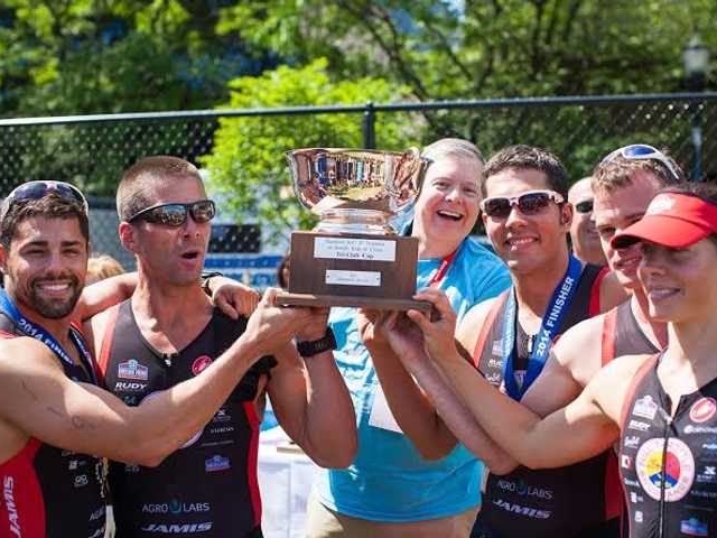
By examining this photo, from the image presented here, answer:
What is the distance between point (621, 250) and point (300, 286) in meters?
0.99

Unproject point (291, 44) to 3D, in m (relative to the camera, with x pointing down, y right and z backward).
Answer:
(-3.10, -0.92, -13.29)

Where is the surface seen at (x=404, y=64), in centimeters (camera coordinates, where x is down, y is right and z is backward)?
(-299, 68, -1406)

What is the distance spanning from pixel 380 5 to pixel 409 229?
965 cm

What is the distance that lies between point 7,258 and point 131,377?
56 centimetres

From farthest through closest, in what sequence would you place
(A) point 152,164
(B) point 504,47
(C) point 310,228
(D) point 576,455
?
(B) point 504,47 > (C) point 310,228 > (A) point 152,164 > (D) point 576,455

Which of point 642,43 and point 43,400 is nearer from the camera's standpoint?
point 43,400

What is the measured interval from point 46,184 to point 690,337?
6.80 ft

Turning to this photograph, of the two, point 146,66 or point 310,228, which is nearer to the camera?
point 310,228

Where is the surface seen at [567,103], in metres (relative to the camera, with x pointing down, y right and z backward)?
(-0.97, 1.23, -5.64)

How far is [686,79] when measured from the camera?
43.3 feet

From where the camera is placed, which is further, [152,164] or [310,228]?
[310,228]

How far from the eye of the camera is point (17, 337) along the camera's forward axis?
2.95 meters

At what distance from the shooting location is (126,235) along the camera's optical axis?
11.1 feet

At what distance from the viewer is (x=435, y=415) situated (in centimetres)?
334

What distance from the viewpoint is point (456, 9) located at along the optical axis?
13.8m

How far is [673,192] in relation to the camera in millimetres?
2599

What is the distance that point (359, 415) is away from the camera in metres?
3.96

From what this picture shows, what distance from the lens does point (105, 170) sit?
29.0 feet

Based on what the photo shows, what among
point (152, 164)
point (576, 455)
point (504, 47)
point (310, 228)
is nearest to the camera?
point (576, 455)

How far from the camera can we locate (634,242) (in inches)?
103

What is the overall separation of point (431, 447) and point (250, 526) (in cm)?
68

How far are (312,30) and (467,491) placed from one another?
10.9m
